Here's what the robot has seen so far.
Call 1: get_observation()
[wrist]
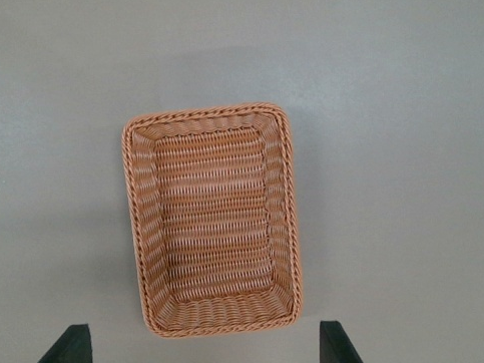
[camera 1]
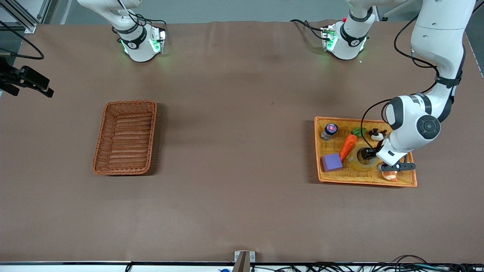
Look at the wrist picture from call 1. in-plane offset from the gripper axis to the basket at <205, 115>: 0.9 inches left, then 4.7 inches up
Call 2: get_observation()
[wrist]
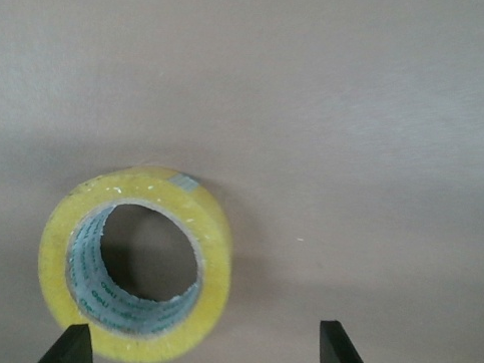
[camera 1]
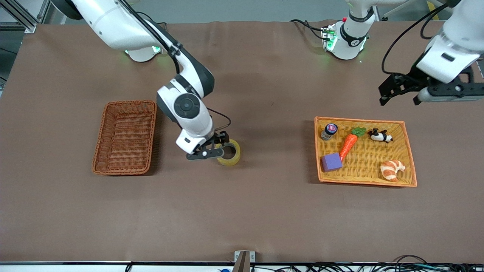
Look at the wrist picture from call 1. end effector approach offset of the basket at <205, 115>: 16.1 inches
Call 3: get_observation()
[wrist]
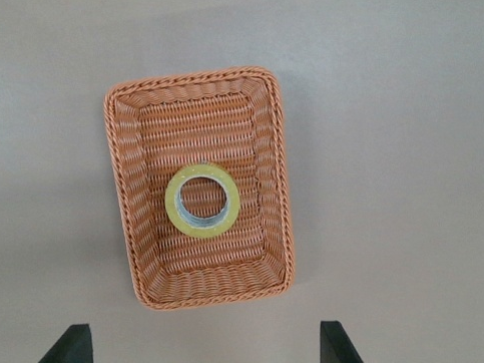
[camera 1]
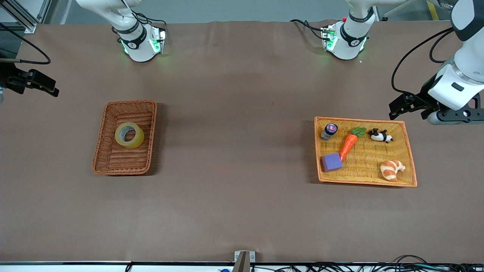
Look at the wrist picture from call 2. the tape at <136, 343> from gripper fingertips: 3.2 inches
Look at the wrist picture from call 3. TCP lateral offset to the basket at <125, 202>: 5.5 inches left
